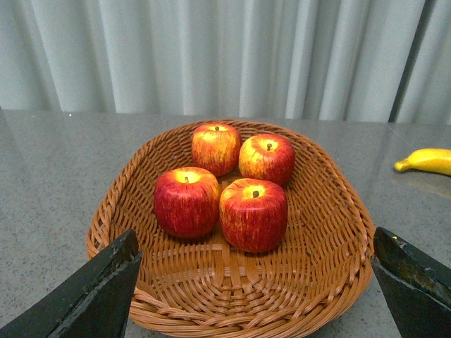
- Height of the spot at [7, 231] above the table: 0 cm
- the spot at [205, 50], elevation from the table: 14 cm
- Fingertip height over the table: 15 cm
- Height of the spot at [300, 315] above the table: 7 cm
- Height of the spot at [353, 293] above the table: 7 cm
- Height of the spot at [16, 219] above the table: 0 cm
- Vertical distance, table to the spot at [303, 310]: 7 cm
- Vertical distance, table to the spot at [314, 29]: 19 cm
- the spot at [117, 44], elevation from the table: 15 cm
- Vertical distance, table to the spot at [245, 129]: 6 cm
